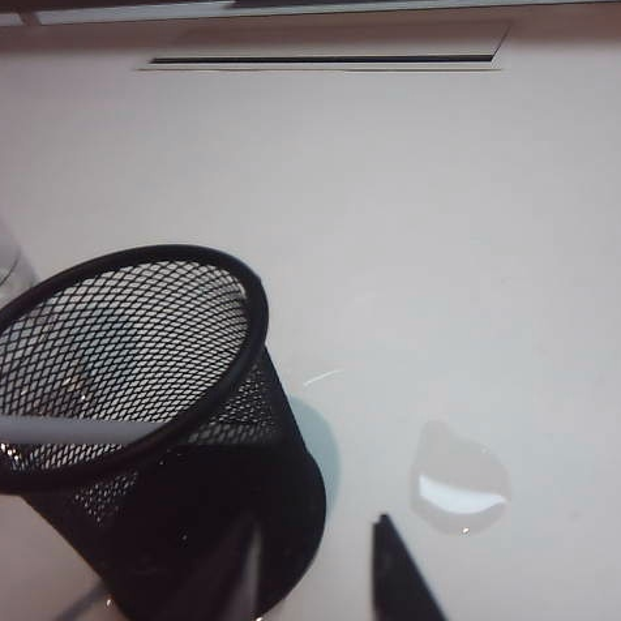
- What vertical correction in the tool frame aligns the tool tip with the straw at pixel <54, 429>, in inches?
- Down: 1.1 inches.
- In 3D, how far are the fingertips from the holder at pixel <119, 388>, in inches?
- Around 5.9 inches.
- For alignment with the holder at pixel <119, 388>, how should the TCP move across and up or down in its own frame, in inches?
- Left: 3.4 inches, down: 2.3 inches.
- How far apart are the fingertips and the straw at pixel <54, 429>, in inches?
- Around 3.8 inches.
